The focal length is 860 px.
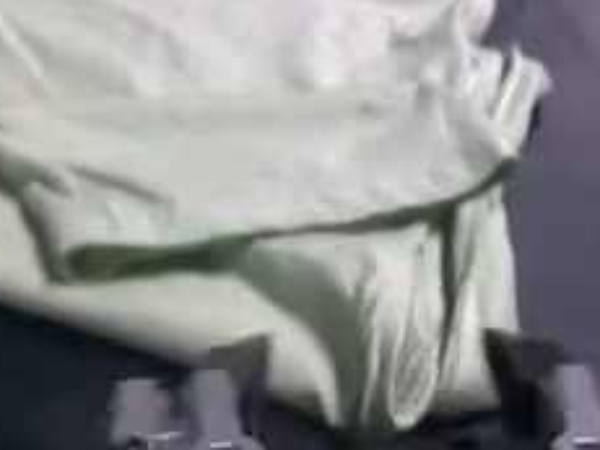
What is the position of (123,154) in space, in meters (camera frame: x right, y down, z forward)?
(-0.063, -0.025, 0.309)

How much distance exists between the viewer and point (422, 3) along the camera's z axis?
0.440 m

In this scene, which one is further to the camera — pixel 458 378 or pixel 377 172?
pixel 377 172

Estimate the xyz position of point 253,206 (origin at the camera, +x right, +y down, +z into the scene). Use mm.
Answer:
(-15, -6, 290)

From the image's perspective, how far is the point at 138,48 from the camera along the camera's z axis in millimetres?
383

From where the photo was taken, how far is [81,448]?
0.248m

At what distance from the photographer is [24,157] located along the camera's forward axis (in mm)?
302

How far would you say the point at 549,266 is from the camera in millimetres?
314

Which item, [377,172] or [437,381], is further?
[377,172]

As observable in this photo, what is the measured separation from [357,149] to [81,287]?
110 millimetres

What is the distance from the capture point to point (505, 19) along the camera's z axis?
45.9 centimetres

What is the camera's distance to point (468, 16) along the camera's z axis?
423mm

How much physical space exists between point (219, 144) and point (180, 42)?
9.4 cm

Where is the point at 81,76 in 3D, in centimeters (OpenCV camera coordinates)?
(-9.2, -6.3, 36.3)

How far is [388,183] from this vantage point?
30.2 centimetres

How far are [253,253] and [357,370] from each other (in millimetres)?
52

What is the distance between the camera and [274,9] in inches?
16.69

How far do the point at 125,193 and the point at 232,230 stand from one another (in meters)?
0.039

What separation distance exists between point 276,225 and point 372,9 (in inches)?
7.45

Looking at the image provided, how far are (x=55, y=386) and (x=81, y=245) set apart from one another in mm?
43
